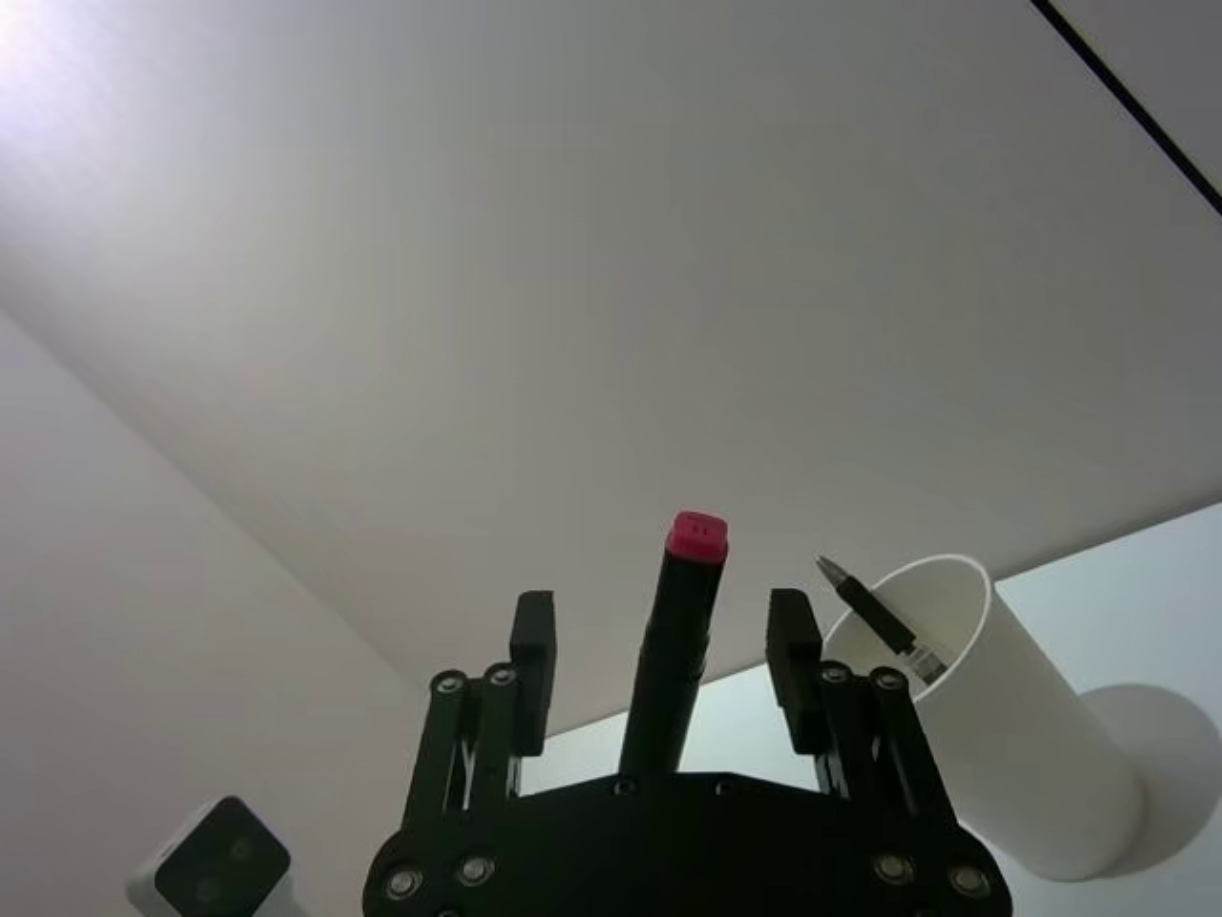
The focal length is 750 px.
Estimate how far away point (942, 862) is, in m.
0.11
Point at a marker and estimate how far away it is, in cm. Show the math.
Pixel: (673, 633)
Edges: (643, 641), (704, 653)
Apparent size = sqrt((704 - 643)**2 + (653 - 641)**2) = 62 px
True size ~ 1.3 cm
Depth = focal length * true size / apparent size = 750 * 1.3 / 62 = 15.7 cm
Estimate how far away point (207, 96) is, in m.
0.55
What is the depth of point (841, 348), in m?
0.43
